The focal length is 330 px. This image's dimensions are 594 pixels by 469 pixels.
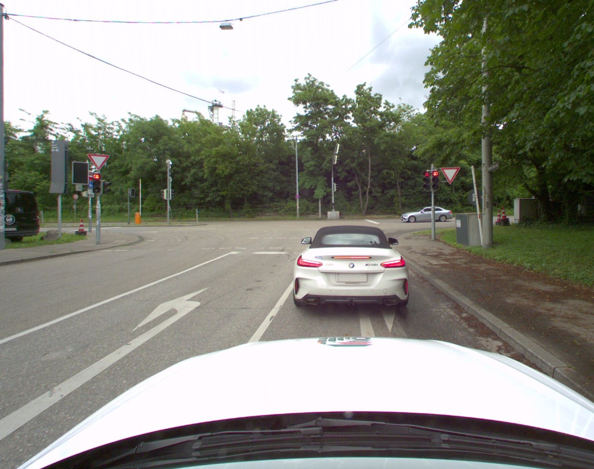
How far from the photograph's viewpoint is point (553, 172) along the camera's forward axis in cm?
1705

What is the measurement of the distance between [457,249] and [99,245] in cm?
1541

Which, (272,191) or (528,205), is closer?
(528,205)

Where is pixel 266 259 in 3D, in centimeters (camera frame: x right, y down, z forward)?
(-92, 77, 1081)

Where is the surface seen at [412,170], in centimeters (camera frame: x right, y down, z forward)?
(1522, -831, 4075)

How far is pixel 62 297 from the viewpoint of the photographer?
666 centimetres

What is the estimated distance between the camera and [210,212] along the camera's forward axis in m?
42.8

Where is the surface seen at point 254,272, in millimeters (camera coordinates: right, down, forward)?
(-1013, 933, 8518)

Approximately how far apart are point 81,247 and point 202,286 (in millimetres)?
11049

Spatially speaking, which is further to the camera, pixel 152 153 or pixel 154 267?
pixel 152 153

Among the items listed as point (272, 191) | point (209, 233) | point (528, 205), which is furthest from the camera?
point (272, 191)

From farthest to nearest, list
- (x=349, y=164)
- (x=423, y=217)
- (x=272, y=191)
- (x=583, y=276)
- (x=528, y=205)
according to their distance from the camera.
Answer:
1. (x=272, y=191)
2. (x=349, y=164)
3. (x=423, y=217)
4. (x=528, y=205)
5. (x=583, y=276)

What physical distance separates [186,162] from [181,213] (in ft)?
21.1

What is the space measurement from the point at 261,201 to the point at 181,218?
395 inches

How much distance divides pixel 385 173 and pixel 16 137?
53.4 metres

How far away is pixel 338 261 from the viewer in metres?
4.78

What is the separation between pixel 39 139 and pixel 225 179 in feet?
93.3

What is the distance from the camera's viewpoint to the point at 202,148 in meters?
38.6

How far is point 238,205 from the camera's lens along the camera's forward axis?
4323 cm

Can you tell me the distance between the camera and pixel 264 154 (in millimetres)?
40297

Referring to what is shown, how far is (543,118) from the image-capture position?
15.3 ft

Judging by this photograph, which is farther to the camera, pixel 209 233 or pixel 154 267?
pixel 209 233

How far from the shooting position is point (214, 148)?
36667 mm
